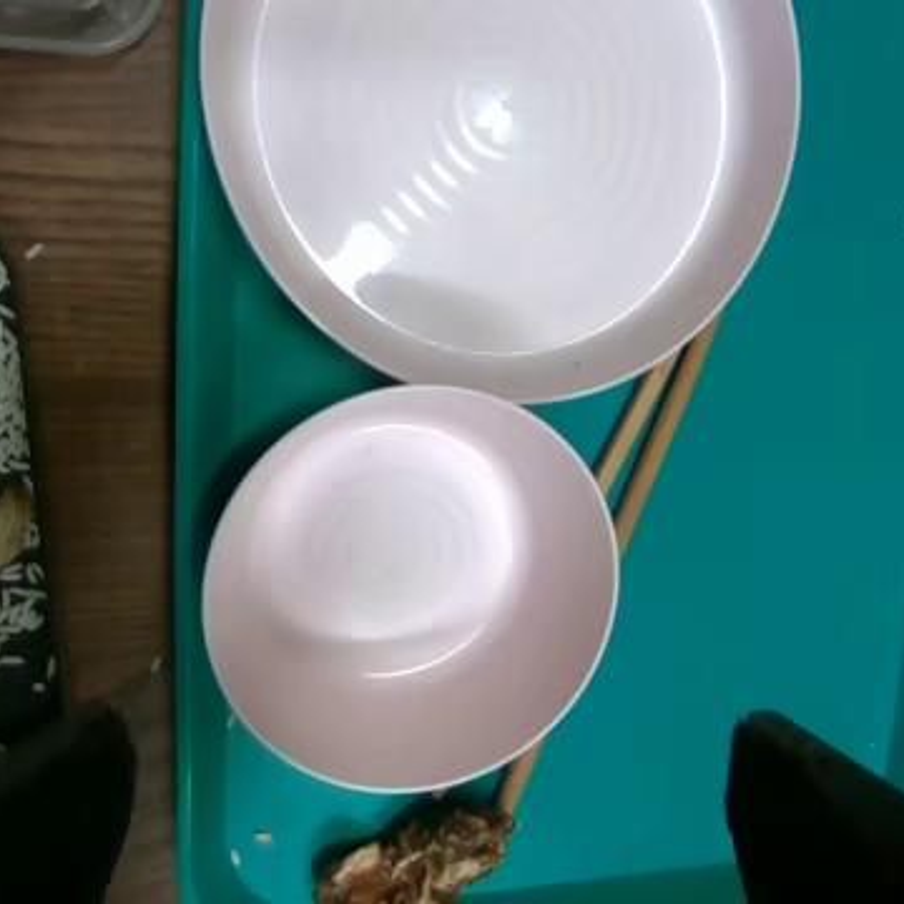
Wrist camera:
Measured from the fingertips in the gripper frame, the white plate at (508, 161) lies 0.9 inches right, 1.6 inches up and 8.0 inches forward.
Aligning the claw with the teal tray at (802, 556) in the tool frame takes 5.6 inches right and 4.0 inches down.
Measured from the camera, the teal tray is 12.4 inches away.
